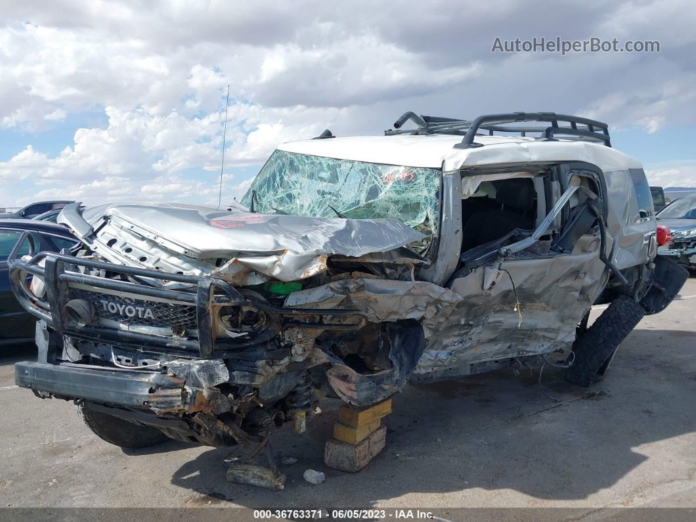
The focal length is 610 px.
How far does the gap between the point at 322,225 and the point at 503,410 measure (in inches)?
102

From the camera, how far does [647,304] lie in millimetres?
5965

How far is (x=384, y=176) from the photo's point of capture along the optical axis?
14.4 ft

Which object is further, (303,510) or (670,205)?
(670,205)

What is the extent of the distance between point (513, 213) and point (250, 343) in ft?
9.50

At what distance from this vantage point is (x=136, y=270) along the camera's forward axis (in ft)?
10.2

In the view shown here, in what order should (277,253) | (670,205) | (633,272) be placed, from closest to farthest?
(277,253)
(633,272)
(670,205)

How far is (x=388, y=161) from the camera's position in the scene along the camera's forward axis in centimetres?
443

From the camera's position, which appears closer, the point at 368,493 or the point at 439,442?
the point at 368,493

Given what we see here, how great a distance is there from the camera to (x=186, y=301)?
9.93 ft

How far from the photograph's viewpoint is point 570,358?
19.5 feet

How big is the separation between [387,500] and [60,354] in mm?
2097

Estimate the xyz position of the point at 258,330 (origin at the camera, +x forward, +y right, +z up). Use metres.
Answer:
(3.22, -0.47, -0.37)

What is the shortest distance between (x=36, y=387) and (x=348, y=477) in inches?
75.4

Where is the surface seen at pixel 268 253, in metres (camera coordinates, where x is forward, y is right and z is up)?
(3.13, -0.41, 0.04)

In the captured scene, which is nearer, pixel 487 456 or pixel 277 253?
pixel 277 253

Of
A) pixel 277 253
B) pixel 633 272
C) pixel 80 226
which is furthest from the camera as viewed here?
pixel 633 272

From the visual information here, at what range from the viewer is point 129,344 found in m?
3.29

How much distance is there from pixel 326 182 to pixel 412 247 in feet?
3.55

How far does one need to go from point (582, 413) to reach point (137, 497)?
3.47 metres

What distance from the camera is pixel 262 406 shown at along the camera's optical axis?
3477 millimetres

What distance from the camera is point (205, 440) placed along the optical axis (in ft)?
10.8

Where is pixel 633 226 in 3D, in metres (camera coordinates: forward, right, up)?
(5.46, 2.55, 0.31)
